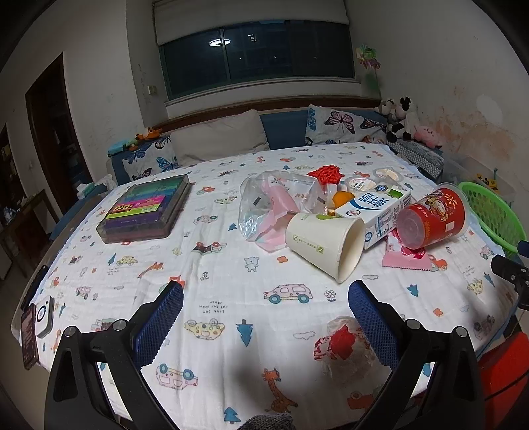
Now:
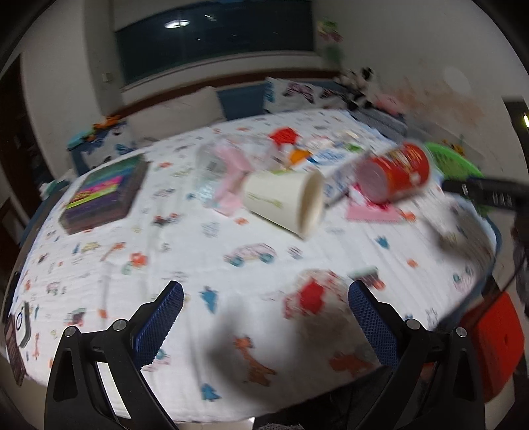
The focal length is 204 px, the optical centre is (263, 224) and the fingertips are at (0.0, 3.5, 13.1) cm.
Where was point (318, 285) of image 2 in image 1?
[349, 333]
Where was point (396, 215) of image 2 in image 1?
[428, 262]
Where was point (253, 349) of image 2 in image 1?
[279, 381]
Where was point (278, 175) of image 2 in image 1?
[322, 219]
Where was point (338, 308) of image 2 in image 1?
[364, 355]
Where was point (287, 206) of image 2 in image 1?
[328, 252]
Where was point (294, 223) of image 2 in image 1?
[333, 268]
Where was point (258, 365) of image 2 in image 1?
[282, 397]
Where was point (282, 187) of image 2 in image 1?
[325, 233]
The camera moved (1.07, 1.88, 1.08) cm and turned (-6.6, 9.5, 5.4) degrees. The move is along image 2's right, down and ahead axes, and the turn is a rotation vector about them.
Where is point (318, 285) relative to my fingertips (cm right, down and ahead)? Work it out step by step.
Match in image 1: (349, 333)
Lens distortion: too large to triangulate
Depth ≈ 14.5 cm
Right of the camera ≈ 4.1 cm
Down from the camera ≈ 4.6 cm
Offset = (right, down, depth) - fingertips = (4.1, 4.6, 14.5) - (0.0, 3.5, 13.1) = (4.1, 1.1, 1.4) cm
Between the fingers? maybe
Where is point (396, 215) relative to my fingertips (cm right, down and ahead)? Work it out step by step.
Match in image 1: (428, 262)
Lens distortion: too large to triangulate
Depth ≈ 23.4 cm
Right of the camera ≈ 17.9 cm
Down from the camera ≈ -1.3 cm
Offset = (right, down, depth) - fingertips = (17.9, -1.3, 23.4) - (0.0, 3.5, 13.1) = (17.9, -4.8, 10.3) cm
Between the fingers? no
